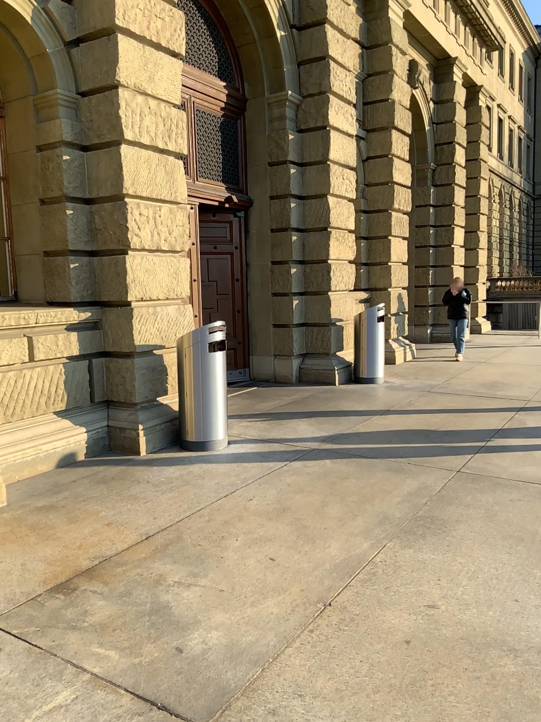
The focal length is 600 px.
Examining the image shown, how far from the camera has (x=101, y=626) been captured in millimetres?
2908

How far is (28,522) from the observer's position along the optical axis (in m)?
4.17

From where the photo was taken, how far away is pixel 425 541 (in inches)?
148

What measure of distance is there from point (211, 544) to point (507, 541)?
1.85 metres

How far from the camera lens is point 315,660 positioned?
2635mm

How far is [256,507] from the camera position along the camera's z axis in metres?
4.41

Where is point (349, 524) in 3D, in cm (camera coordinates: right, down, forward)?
(55, 117, 407)

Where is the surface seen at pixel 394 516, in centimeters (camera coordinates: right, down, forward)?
(88, 114, 419)

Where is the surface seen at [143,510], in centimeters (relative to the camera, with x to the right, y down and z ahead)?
(-93, 116, 441)

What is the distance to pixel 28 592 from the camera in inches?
126

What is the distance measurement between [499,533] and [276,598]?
1614mm

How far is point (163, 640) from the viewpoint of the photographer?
2789mm

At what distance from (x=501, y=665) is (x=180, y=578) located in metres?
1.70

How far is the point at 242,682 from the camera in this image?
2498 millimetres

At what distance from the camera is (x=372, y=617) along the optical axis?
294 cm
